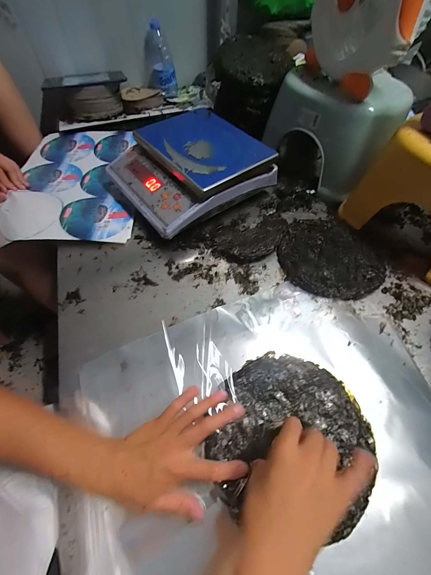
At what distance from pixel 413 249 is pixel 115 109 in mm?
864

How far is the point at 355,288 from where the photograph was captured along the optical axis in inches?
19.91

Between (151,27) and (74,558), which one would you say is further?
(151,27)

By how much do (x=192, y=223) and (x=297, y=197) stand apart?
0.275 metres

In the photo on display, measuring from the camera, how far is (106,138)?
75.3cm

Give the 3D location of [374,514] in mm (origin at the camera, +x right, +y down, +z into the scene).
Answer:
(194, 277, 323)

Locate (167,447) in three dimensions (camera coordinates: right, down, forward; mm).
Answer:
(-57, 189, 314)

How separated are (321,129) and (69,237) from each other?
583 millimetres

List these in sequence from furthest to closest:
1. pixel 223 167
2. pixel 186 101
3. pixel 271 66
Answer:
pixel 186 101
pixel 271 66
pixel 223 167

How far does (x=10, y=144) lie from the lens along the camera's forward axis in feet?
2.933

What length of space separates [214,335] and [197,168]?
335 mm

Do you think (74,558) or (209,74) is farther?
(209,74)

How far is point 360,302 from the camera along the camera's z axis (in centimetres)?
49.1

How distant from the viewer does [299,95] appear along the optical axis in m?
0.569

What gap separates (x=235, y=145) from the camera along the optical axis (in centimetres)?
56.5

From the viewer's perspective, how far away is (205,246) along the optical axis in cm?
55.9

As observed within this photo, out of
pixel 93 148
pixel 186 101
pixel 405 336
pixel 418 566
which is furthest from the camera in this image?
pixel 186 101

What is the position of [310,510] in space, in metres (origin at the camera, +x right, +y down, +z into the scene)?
(0.080, 0.187, 0.222)

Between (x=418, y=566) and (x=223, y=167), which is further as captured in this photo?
(x=223, y=167)

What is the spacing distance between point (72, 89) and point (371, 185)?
2.606 feet

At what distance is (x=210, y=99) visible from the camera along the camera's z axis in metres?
0.841

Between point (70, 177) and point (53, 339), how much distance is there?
70.4 cm

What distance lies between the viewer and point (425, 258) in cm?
55.3
